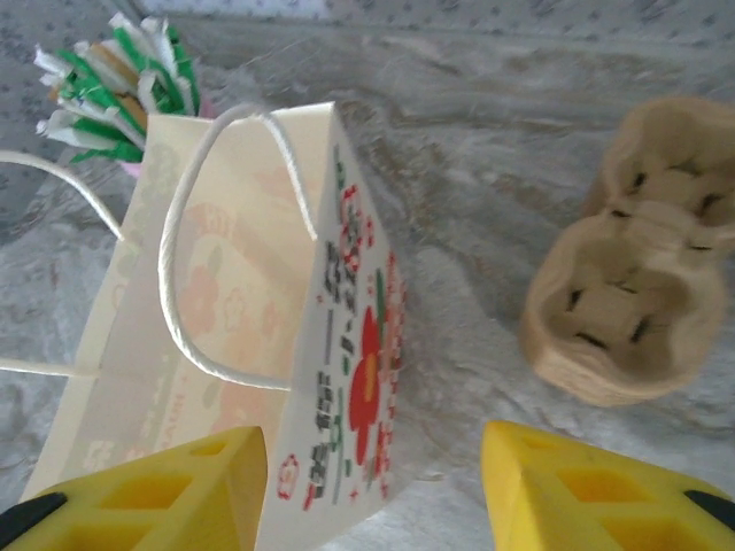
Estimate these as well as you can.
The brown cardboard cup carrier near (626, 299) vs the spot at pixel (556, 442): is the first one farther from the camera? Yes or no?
yes
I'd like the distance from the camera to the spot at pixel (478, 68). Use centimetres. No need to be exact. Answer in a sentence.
The distance from the camera to the spot at pixel (478, 68) is 55 centimetres.
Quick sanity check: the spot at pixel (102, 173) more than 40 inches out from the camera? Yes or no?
no
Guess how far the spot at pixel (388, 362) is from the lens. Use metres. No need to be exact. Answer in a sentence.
Seen from the camera, the spot at pixel (388, 362) lies at a depth of 0.39 metres.
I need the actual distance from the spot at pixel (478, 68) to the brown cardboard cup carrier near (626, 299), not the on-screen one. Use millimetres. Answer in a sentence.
Measured point to point, the spot at pixel (478, 68) and the brown cardboard cup carrier near (626, 299) are 364 millimetres apart.
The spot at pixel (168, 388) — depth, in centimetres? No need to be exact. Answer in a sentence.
The spot at pixel (168, 388) appears at a camera distance of 26 centimetres.
